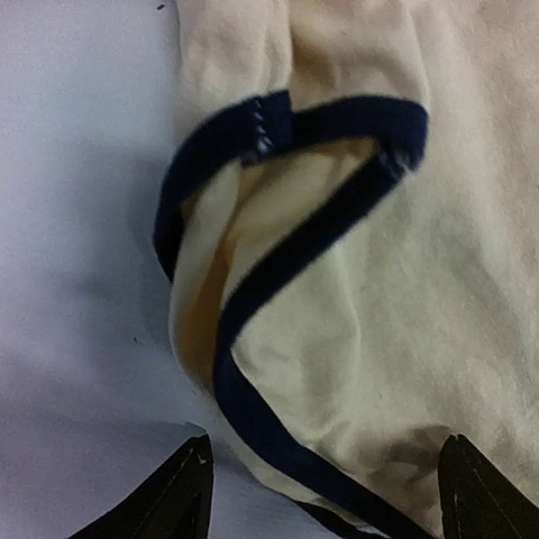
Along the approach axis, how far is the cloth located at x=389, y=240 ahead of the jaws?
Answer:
0.024 m
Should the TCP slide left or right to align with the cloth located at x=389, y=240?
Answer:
right
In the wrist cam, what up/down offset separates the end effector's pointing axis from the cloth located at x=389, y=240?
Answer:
0.053 m up
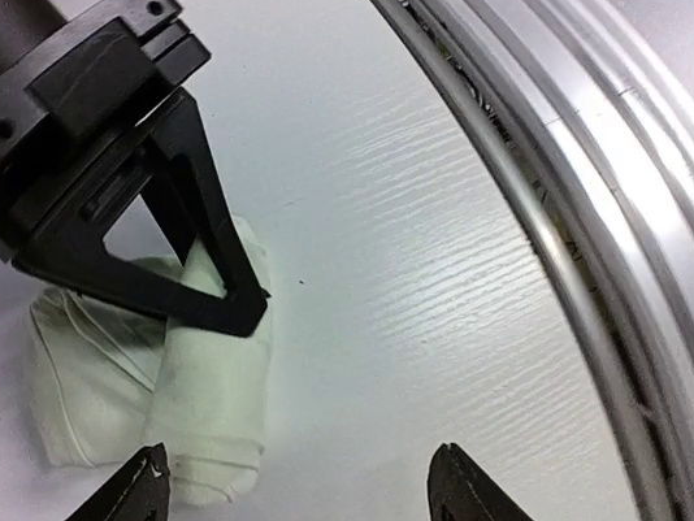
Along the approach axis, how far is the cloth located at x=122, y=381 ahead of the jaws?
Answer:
0.054 m
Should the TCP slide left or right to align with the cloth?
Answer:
left
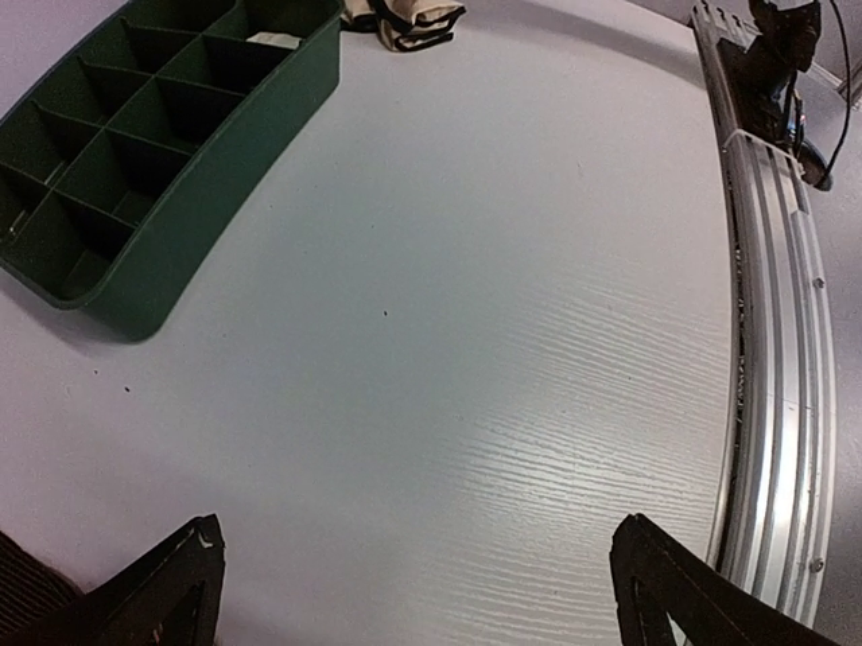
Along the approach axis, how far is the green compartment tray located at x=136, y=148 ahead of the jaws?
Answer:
0.229 m
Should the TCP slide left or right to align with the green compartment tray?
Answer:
left
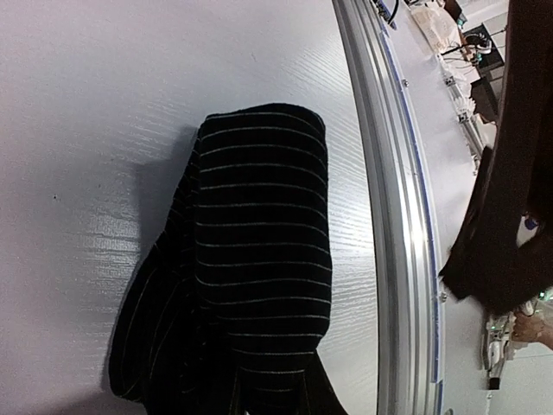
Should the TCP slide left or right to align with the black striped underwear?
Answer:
left
